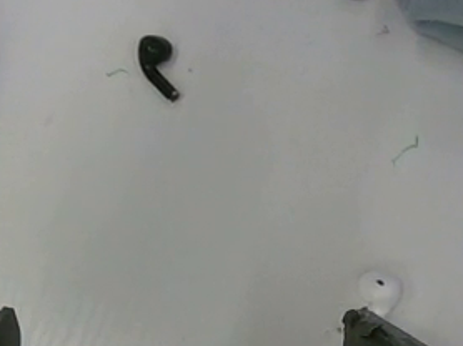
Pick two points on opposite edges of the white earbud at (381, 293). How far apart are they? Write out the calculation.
Physical size ≈ 1.8 cm
Edge pixels: (358, 282), (398, 302)
Size in the image = √((398 − 358)² + (302 − 282)²) = 45 px
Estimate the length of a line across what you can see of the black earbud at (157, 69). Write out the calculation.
Physical size ≈ 2.8 cm
Edge pixels: (153, 35), (161, 94)
Size in the image = √((161 − 153)² + (94 − 35)²) = 60 px
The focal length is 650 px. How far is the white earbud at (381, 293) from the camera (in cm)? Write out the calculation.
Distance = focal length × physical size / size in the image = 650 × 1.8 / 45 = 26.0 cm
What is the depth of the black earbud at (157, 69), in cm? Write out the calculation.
Distance = focal length × physical size / size in the image = 650 × 2.8 / 60 = 30.3 cm
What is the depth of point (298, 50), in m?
0.30
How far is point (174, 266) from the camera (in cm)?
27.8
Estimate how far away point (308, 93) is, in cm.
29.2
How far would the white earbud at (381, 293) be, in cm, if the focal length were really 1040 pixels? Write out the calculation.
Distance = focal length × physical size / size in the image = 1040 × 1.8 / 45 = 41.6 cm
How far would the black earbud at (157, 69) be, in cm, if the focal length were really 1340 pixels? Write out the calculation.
Distance = focal length × physical size / size in the image = 1340 × 2.8 / 60 = 62.5 cm
